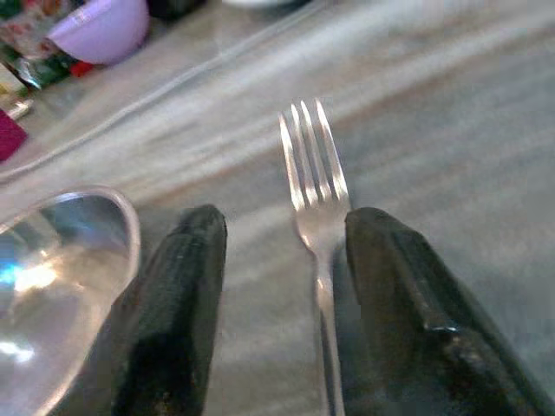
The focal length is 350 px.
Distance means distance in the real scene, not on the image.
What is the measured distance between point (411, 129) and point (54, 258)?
0.190 metres

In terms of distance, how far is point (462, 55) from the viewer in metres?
0.171

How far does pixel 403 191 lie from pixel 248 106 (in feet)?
0.459

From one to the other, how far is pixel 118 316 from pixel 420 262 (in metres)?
0.057

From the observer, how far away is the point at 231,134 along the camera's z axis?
22.0 centimetres

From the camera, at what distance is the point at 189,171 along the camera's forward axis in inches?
8.33

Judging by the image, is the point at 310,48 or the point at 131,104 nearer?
the point at 310,48

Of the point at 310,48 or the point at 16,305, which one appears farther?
the point at 310,48

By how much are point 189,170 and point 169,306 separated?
0.161m

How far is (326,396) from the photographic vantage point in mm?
95

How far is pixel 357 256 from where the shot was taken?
0.097 metres

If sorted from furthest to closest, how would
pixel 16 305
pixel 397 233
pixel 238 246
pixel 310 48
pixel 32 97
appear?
pixel 32 97 > pixel 310 48 > pixel 16 305 > pixel 238 246 > pixel 397 233

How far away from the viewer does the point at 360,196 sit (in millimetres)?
138

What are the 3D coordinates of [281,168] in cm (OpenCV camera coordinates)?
(0.2, -1.6, 17.2)

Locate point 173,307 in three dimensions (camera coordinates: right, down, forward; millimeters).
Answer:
(-18, 18, 60)

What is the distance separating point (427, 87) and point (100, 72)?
0.503 metres

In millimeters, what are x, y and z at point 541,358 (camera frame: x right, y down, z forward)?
(61, 36, 81)

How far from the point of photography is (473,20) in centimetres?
18.7

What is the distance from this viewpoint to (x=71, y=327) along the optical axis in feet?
0.516

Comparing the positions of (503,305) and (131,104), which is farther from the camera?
(131,104)

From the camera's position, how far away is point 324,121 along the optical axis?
18.3 centimetres

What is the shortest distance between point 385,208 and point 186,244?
0.264 ft

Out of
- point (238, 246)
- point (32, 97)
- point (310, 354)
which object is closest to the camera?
point (310, 354)
